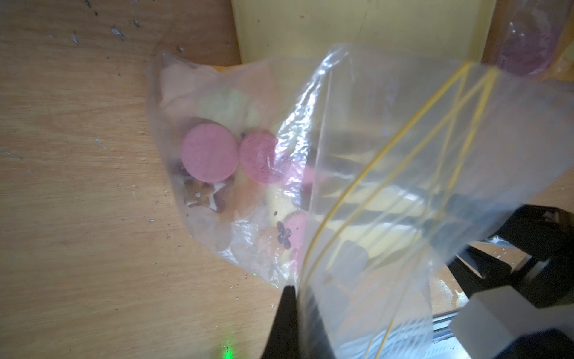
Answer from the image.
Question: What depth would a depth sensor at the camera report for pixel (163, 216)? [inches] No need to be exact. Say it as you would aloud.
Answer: Seven inches

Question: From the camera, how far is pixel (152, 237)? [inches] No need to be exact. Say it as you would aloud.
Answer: Eight inches

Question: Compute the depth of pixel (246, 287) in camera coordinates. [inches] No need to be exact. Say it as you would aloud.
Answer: Ten inches

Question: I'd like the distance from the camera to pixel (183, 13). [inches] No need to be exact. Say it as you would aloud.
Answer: Five inches

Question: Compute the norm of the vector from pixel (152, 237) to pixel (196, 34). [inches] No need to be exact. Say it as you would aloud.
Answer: Seven inches

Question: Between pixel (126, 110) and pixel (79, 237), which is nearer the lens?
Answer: Pixel (126, 110)

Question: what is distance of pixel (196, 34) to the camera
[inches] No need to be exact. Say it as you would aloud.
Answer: Six inches

